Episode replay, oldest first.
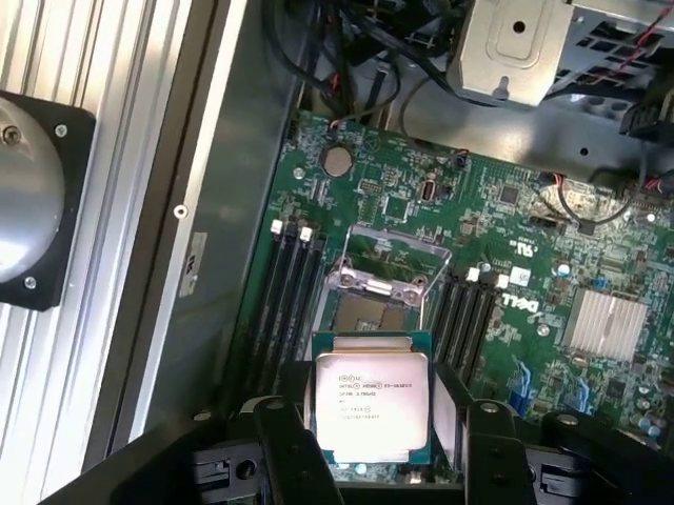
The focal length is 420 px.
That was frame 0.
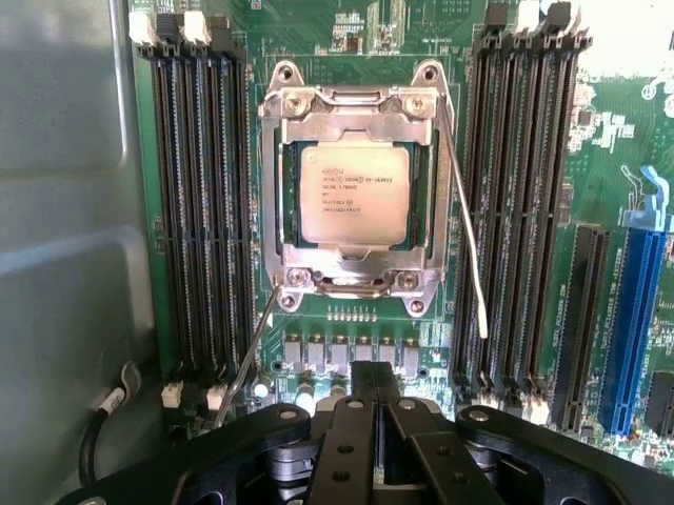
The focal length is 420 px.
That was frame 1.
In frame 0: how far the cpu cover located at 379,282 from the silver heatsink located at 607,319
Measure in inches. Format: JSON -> {"value_in": 6.1}
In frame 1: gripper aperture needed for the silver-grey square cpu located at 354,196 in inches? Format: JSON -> {"value_in": 1.7}
